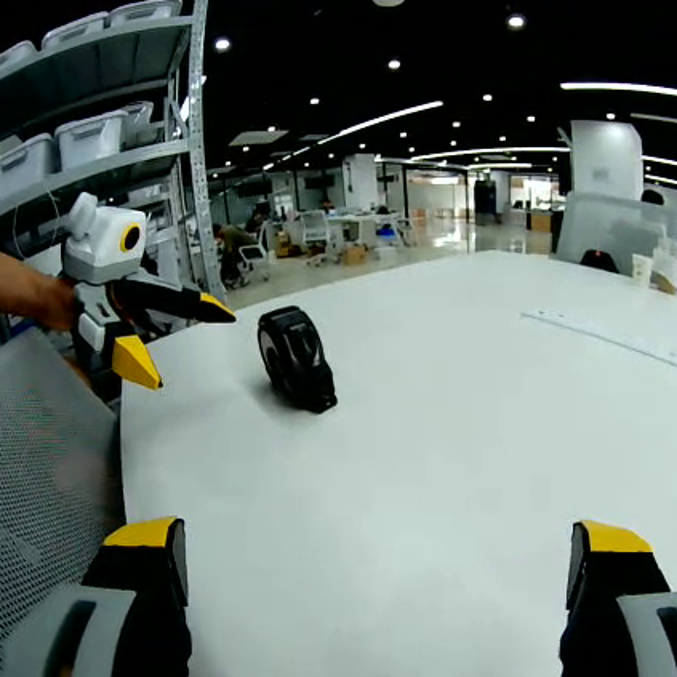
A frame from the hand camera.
Input: If I'm looking through this camera, how far away is the tape measure?
a. 0.297 meters
b. 0.125 meters
c. 0.193 meters
Output: a
Input: Please estimate the real-world length of the tape measure, taking its longest visible dimension.
a. 0.053 meters
b. 0.027 meters
c. 0.103 meters
d. 0.014 meters
Output: c
